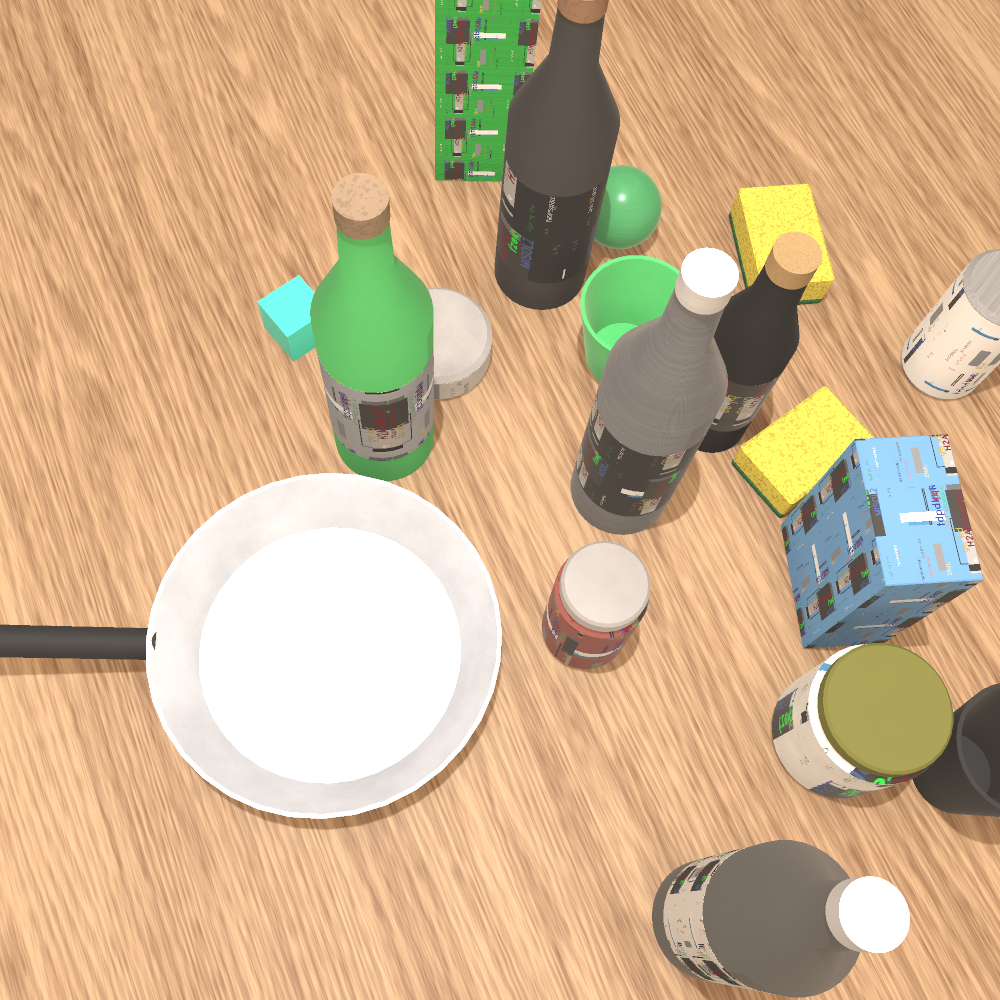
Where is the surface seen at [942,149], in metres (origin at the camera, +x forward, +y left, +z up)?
(0.986, -0.395, 0.313)

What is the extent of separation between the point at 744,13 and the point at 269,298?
536 millimetres

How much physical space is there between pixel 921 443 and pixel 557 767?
0.326m

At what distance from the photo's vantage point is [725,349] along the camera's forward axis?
737 millimetres

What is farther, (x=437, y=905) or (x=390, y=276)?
(x=437, y=905)

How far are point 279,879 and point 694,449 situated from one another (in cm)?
39.5

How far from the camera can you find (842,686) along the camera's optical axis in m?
0.693

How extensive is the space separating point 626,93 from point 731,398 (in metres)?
0.364

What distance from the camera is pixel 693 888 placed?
636 mm

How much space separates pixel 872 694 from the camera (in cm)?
69.2

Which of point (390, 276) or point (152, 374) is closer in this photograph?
point (390, 276)

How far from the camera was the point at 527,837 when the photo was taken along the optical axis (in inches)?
29.67

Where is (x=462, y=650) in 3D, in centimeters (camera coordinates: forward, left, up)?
(79.2, 2.7, -10.8)

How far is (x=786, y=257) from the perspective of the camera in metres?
0.660

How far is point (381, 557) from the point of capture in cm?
81.6

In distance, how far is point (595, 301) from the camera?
856mm

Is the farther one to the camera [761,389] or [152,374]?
[152,374]
